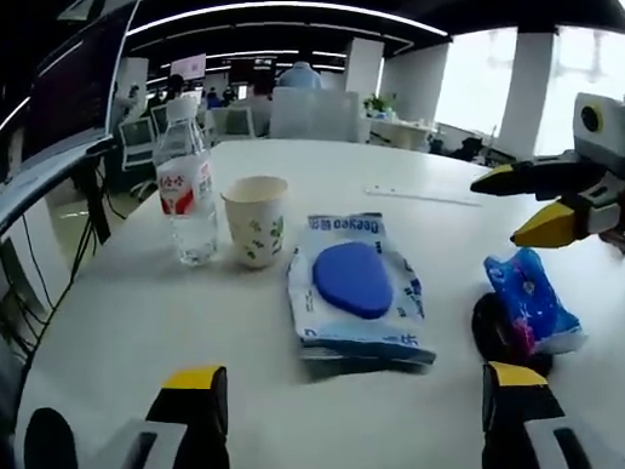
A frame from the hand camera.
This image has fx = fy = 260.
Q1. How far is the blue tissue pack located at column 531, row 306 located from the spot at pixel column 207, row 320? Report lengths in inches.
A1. Approx. 12.1 in.

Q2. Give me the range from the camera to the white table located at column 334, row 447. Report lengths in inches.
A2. Approx. 4.5 in.

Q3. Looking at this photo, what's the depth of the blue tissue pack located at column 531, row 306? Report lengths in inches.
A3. Approx. 6.9 in.

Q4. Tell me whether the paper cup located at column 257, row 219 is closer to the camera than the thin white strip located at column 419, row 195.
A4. Yep.

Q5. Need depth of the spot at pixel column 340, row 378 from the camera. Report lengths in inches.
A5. Approx. 6.3 in.

